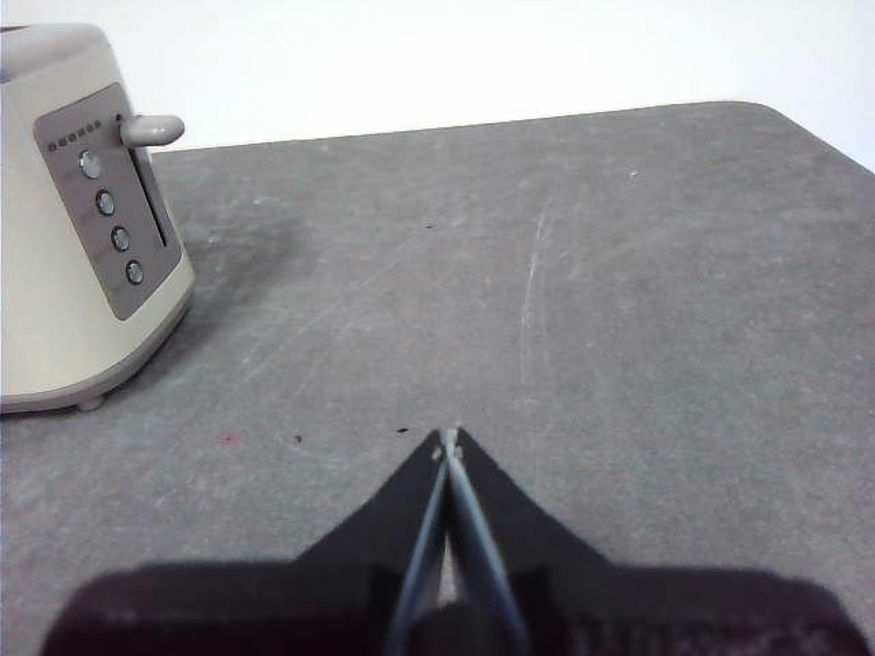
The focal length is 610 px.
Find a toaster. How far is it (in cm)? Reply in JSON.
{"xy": [99, 279], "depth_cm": 32.1}
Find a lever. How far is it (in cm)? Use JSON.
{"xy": [141, 130], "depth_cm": 32.9}
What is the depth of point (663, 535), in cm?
24.5
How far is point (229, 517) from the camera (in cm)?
27.3
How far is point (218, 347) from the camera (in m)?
0.386
